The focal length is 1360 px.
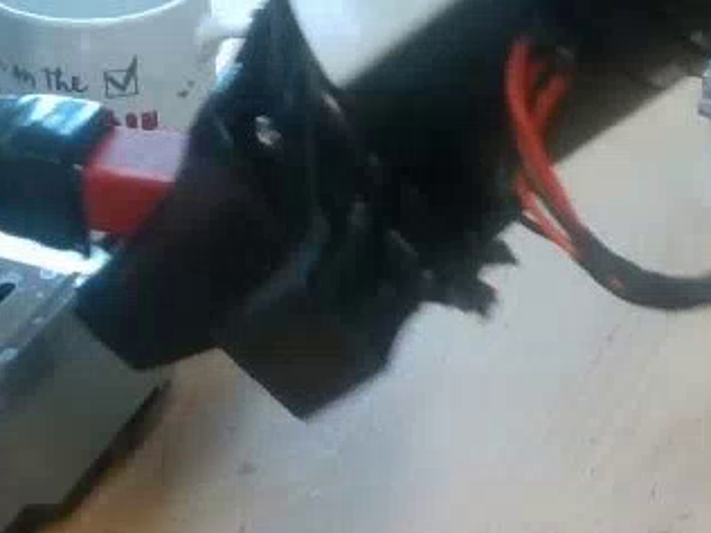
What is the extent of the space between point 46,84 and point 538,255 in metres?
0.19

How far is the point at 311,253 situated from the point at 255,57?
39 mm

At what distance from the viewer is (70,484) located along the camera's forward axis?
0.41 metres

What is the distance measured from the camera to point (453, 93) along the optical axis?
0.24 meters

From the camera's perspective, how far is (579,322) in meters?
0.50

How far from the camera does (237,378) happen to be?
0.48m

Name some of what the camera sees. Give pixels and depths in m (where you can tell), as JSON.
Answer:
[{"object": "wooden table", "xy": [509, 473], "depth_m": 0.439}, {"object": "white mug", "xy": [93, 12]}]

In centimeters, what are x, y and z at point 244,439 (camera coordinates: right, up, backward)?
(-3.6, -5.7, -45.3)

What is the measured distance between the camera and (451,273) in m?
0.27

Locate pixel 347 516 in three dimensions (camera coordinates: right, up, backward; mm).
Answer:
(-2, -78, -425)

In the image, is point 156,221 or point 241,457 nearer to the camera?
point 156,221

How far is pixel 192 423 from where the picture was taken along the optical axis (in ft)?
1.51

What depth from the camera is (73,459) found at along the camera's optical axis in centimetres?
41.3

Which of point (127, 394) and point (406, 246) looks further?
point (127, 394)

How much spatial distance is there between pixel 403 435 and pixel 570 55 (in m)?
0.23

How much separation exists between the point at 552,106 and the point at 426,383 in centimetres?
24.1

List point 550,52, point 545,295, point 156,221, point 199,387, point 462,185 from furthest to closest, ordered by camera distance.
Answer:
point 545,295, point 199,387, point 156,221, point 462,185, point 550,52

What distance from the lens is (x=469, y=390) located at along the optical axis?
0.47 m
